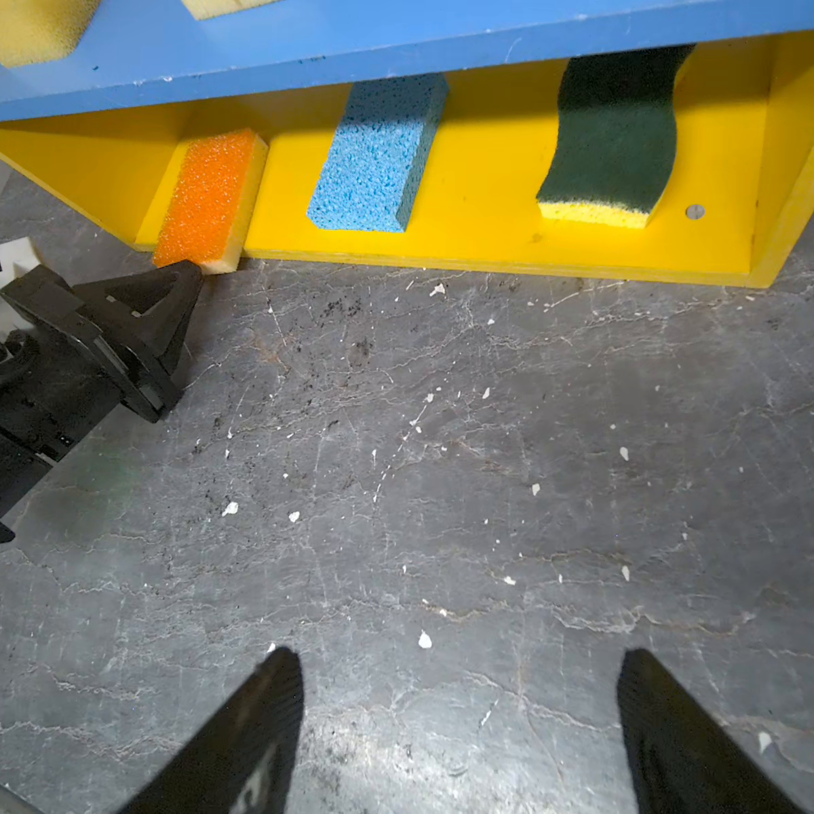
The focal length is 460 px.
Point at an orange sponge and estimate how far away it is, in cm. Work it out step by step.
Pixel: (211, 207)
Endpoints: (195, 262), (231, 133)
Span in the image = sqrt((231 - 195)^2 + (262 - 133)^2) = 134 px
True span ≈ 11.2 cm
Depth = focal length * true span / span in the image = 460 * 11.2 / 134 = 38.4 cm
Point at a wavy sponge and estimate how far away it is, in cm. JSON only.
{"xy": [25, 32], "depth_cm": 24.9}
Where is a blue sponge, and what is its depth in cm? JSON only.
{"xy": [369, 182], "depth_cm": 32.0}
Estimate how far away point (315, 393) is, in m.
0.318
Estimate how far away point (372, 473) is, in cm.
28.6
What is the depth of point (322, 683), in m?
0.257
